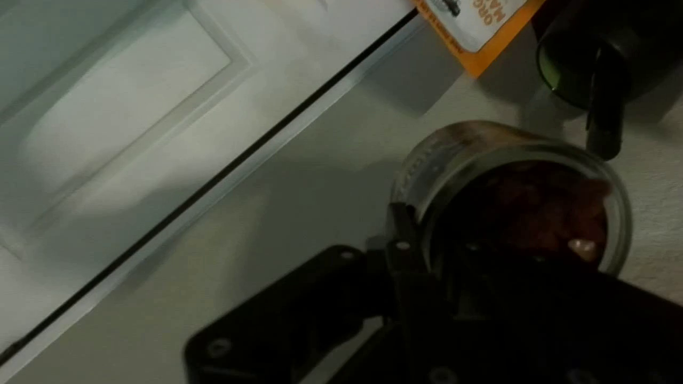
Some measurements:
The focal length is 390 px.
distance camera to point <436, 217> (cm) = 16.1
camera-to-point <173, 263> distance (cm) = 70.1
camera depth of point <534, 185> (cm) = 17.2
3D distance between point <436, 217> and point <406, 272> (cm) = 5.7
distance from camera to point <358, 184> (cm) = 60.0
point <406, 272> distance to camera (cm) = 10.9
